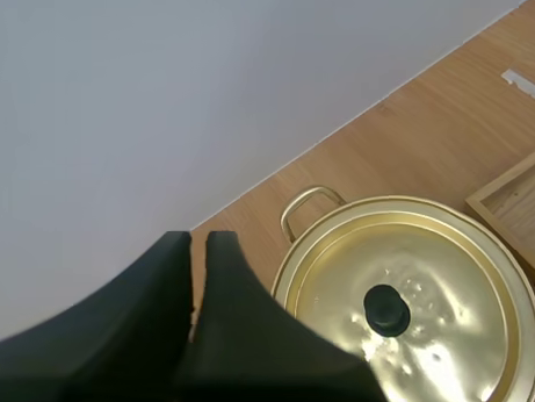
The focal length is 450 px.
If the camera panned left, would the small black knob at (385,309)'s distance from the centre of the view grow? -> yes
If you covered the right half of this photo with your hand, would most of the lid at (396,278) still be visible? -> no
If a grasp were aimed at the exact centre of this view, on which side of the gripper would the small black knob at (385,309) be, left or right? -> right
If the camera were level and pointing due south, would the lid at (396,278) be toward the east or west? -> west
